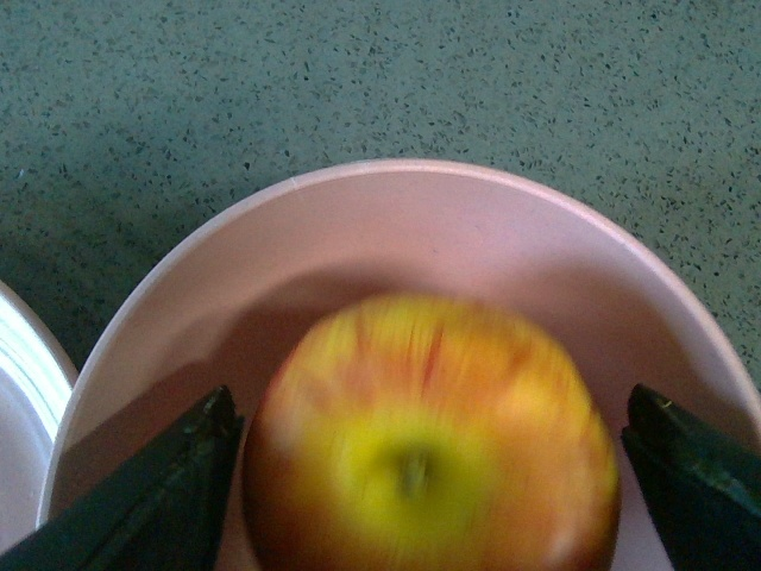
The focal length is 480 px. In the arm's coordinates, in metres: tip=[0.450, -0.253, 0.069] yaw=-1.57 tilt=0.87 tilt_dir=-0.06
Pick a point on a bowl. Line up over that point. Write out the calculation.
Bowl: pixel (392, 227)
Where the gripper would land: (421, 392)
Offset right in the picture ≈ -0.007 m
Offset up in the picture ≈ 0.038 m
Picture right, in the arm's axes = (cos(yaw), sin(yaw)) = (cos(-1.57), sin(-1.57)) = (0.001, -1.000)
Picture up, in the arm's axes = (-sin(yaw), cos(yaw)) = (1.000, 0.001)
Move = offset right · picture right + offset up · picture up = -0.007 · (0.001, -1.000) + 0.038 · (1.000, 0.001) = (0.038, 0.007) m
Target = tip + move = (0.450, -0.253) + (0.038, 0.007) = (0.488, -0.246) m
Distance to move = √(0.038² + 0.007²) = 0.039 m
Lined up already (within 0.02 m)? 0.039 ≥ 0.02, so no
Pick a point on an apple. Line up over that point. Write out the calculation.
Apple: pixel (431, 458)
Where the gripper would land: (421, 392)
Offset right in the picture ≈ -0.004 m
Offset up in the picture ≈ -0.014 m
Picture right, in the arm's axes = (cos(yaw), sin(yaw)) = (cos(-1.57), sin(-1.57)) = (0.001, -1.000)
Picture up, in the arm's axes = (-sin(yaw), cos(yaw)) = (1.000, 0.001)
Move = offset right · picture right + offset up · picture up = -0.004 · (0.001, -1.000) + (-0.014) · (1.000, 0.001) = (-0.014, 0.004) m
Target = tip + move = (0.450, -0.253) + (-0.014, 0.004) = (0.436, -0.249) m
Distance to move = √((-0.014)² + 0.004²) = 0.015 m
Lined up already (within 0.02 m)? 0.015 < 0.02, so yes
